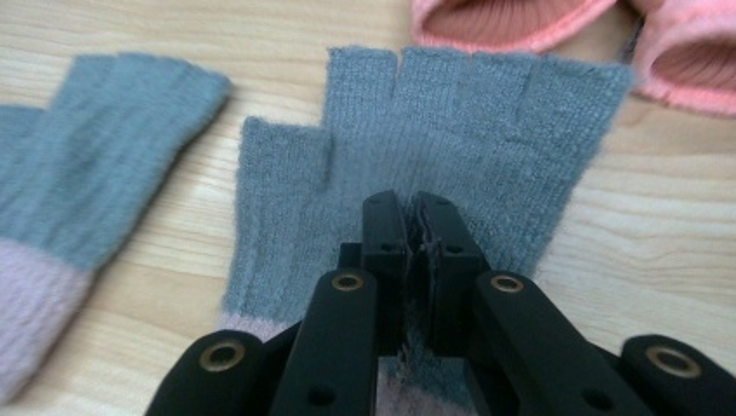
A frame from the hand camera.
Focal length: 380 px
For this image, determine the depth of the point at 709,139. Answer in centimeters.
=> Approximately 15.9 centimeters.
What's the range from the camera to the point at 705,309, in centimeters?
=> Approximately 13.1 centimeters.
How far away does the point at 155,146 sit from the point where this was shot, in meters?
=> About 0.163 meters.
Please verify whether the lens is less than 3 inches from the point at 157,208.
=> no
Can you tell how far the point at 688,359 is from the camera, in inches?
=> Somewhere near 2.1 inches.
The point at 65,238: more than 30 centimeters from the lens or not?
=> no
